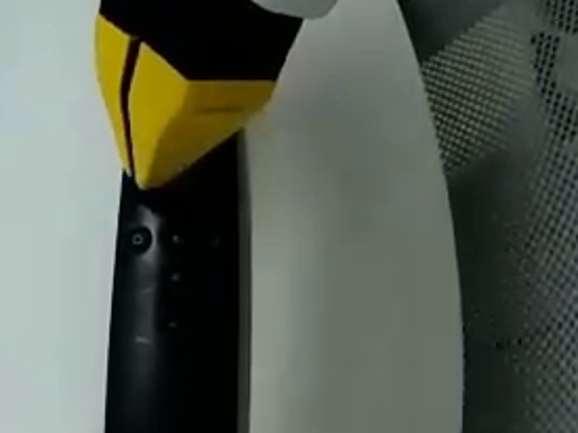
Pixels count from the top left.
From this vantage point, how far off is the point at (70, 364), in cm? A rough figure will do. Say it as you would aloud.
Twelve centimetres.

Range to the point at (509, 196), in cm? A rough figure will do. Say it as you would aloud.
Nineteen centimetres.

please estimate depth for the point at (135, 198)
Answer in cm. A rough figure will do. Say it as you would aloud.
Thirteen centimetres.

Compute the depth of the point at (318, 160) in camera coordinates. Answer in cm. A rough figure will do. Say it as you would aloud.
Seventeen centimetres.

